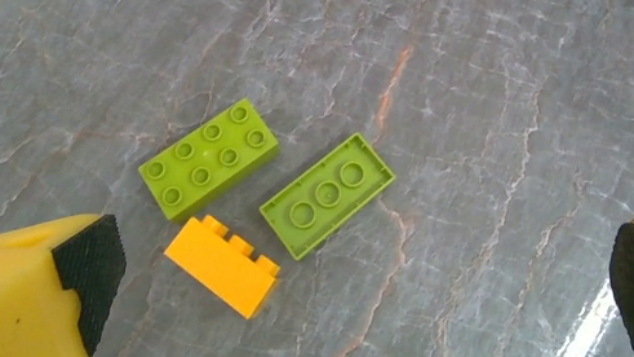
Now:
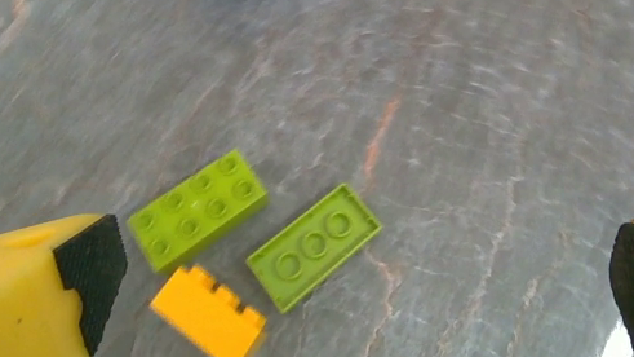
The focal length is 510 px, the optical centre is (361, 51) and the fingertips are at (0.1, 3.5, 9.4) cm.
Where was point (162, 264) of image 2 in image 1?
[174, 213]
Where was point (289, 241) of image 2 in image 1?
[302, 190]
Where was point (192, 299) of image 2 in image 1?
[206, 247]
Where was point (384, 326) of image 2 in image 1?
[397, 273]
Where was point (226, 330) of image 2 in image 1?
[240, 278]
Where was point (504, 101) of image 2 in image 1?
[520, 50]
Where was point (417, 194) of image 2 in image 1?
[431, 144]
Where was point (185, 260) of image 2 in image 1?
[197, 209]
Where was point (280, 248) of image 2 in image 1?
[293, 198]
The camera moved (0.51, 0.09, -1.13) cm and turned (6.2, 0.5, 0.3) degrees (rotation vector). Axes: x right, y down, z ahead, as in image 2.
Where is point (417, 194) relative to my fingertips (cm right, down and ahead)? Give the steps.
Same point in image 1: (431, 144)
Lens distortion: small
Without the rotation = (431, 144) rotated by (-6.2, -0.5, -0.3) degrees = (429, 202)
Shift in x = 429 − 417 = 12 px
Pixels from centre = 429 − 361 = 68 px
Depth = (focal length × move right − pixels from centre × move ahead) ÷ shift = (510 × 0.51 − 68 × (-1.13)) ÷ 12 = (260.1 − (-76.84)) ÷ 12 = 336.94 ÷ 12 = 28.1 cm
Right of the camera = (x − centre x) × depth ÷ focal length = (417 − 361) × 28.1 ÷ 510 = 3.1 cm
Down from the camera = (y − centre y) × depth ÷ focal length = (194 − 51) × 28.1 ÷ 510 = 7.9 cm
From the fingertips = (right, down, depth) − fingertips = (3.1, 7.9, 28.1) − (0.1, 3.5, 9.4) = (3.0, 4.4, 18.7) cm
If I closed now, would that point be between the fingertips? no
